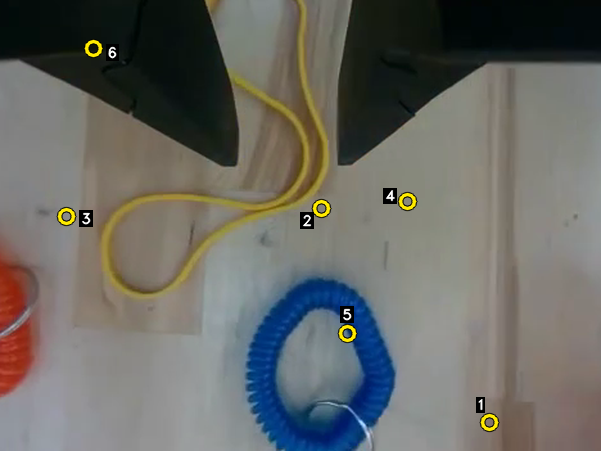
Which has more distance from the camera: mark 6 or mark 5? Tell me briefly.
Mark 5 sits farther back.
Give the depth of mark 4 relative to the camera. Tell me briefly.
It's roughly 13.3 cm from the lens.
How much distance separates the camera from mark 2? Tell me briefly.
That's 13.6 cm.
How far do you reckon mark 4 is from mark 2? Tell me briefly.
About 2.8 cm.
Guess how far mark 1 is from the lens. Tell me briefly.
Close to 12.9 cm.
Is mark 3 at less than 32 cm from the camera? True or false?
true
